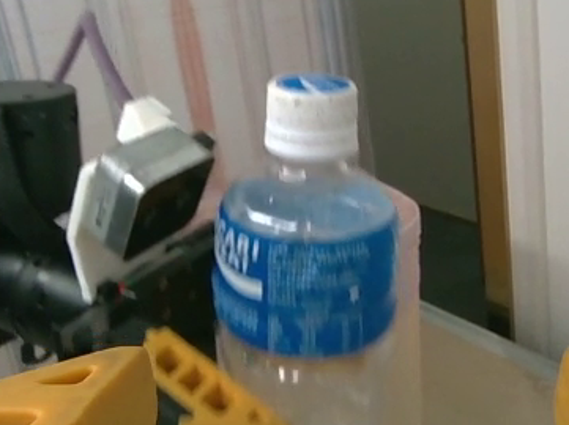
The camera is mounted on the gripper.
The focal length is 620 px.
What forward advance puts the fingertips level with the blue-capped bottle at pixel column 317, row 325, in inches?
3.5 inches
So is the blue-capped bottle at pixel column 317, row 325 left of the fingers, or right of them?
left
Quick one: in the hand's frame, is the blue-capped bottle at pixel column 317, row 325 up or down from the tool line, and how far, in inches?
down 2.8 inches
